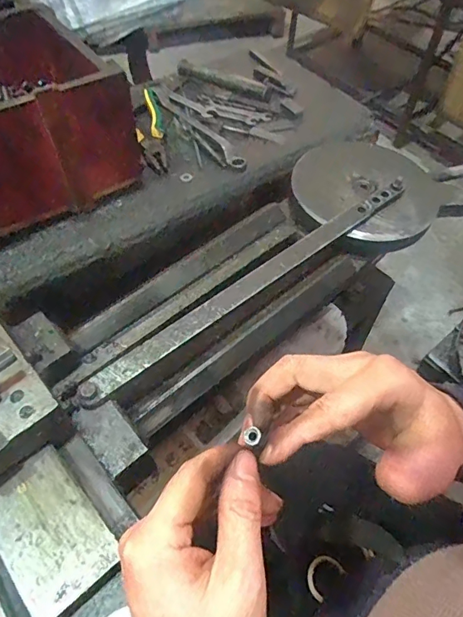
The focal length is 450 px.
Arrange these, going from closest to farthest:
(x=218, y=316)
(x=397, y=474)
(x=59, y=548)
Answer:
1. (x=397, y=474)
2. (x=59, y=548)
3. (x=218, y=316)

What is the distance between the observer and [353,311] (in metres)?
0.65

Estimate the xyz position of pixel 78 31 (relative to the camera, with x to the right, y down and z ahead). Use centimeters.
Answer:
(-23.1, -41.8, 67.2)

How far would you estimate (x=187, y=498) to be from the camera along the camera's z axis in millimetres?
202

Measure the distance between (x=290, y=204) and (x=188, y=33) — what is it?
0.40 metres

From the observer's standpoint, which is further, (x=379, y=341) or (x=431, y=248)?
(x=431, y=248)

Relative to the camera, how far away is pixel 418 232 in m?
0.54

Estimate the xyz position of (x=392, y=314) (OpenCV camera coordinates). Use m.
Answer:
(0.543, 0.020, 1.501)

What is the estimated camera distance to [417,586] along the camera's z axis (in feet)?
0.96

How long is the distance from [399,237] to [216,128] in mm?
340

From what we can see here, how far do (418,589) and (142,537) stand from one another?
8.23 inches

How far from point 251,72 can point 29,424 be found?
675mm

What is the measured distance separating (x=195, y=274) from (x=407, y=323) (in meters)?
1.14

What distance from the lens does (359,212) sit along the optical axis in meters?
0.54

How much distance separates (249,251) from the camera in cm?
55.1

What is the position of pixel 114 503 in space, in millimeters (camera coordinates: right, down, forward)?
(-94, 157, 357)

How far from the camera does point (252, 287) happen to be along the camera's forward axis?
0.48 metres

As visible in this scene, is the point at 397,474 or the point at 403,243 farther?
the point at 403,243

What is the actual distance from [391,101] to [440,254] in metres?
0.97

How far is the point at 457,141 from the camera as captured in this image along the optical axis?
1.82 meters

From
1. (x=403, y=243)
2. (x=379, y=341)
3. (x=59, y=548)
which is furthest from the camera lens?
(x=379, y=341)

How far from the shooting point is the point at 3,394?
382 mm

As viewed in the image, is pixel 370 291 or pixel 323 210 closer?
pixel 323 210
